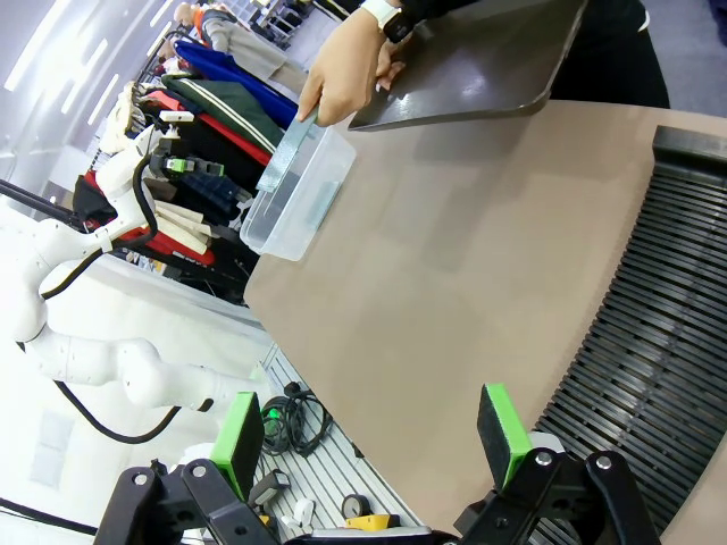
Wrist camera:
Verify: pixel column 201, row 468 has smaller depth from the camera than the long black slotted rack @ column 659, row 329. Yep
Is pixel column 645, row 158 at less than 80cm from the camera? Yep
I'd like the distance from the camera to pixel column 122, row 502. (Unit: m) Roughly 0.076m
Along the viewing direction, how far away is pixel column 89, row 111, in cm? Roughly 297.8cm
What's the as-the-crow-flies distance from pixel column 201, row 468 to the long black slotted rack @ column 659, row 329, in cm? Roughly 38.8cm
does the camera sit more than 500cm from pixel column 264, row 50 Nope
